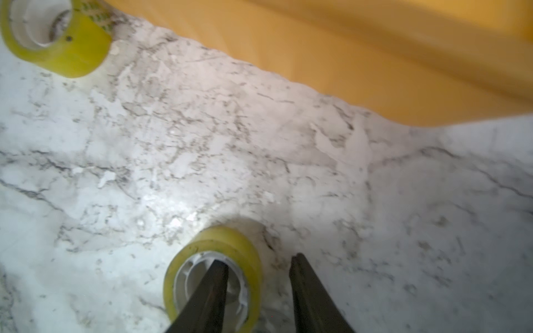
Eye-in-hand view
<question>The tape roll seen at (47, 31) is to the right of the end effector, true? Reply YES or NO.</question>
<answer>NO</answer>
<question>Along the gripper's axis, how far is the tape roll seen at (47, 31) ahead of the jaws in m? Use a full sentence.</question>
<answer>The remaining forward travel before the fingers are even with the tape roll seen at (47, 31) is 0.068m.</answer>
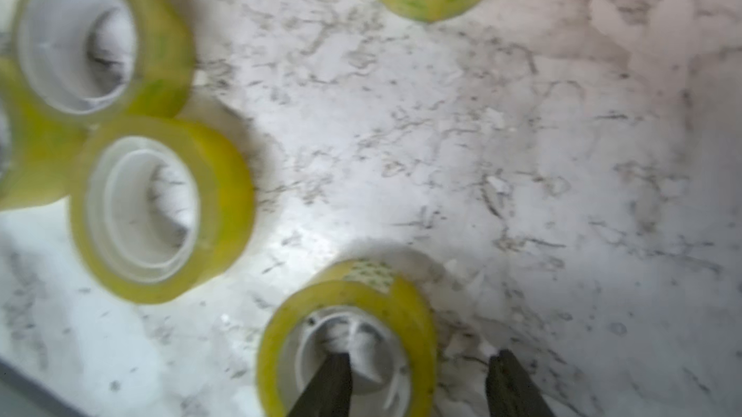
<question>The tape roll seen at (360, 312) is to the right of the end effector, true? Reply YES or NO.</question>
<answer>NO</answer>
